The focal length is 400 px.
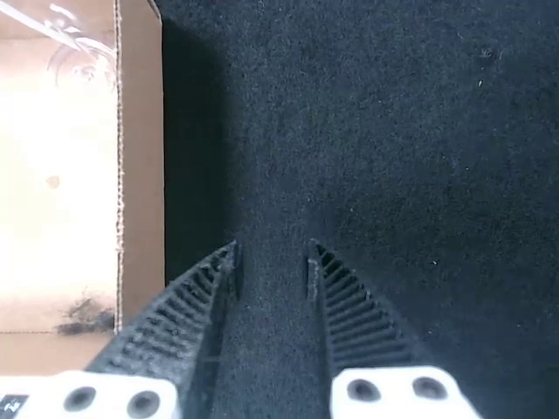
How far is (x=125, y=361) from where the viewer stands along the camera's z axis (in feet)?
0.279

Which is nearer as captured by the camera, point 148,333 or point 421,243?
point 148,333

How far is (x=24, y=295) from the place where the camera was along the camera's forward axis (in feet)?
0.677

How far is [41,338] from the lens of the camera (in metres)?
0.199

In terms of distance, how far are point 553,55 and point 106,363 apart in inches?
9.36

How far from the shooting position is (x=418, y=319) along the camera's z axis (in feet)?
0.651

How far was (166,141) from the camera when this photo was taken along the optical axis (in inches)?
8.22

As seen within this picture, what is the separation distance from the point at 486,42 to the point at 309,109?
0.310 feet

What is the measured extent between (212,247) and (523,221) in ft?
0.511

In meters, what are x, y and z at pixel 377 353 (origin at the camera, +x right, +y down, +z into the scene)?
(0.023, 0.033, 0.089)

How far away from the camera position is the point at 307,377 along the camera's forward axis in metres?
0.202

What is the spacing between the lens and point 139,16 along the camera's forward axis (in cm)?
16.9

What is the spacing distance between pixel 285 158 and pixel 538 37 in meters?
0.142

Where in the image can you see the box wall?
[140, 175]

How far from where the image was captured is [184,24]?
0.213 metres

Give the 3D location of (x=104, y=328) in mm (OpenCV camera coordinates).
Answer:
(-87, 63, 203)

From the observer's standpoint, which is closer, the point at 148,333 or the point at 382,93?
the point at 148,333
